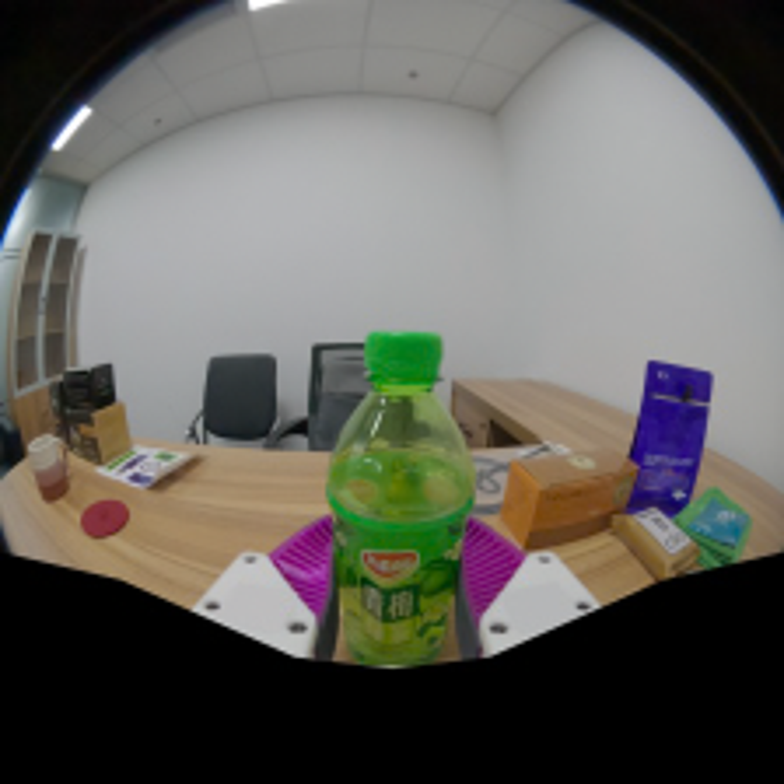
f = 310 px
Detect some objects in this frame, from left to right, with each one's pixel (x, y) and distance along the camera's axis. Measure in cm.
1. black office chair: [239, 393], 125.0 cm
2. black office chair: [337, 386], 105.2 cm
3. brown cardboard box: [554, 498], 23.4 cm

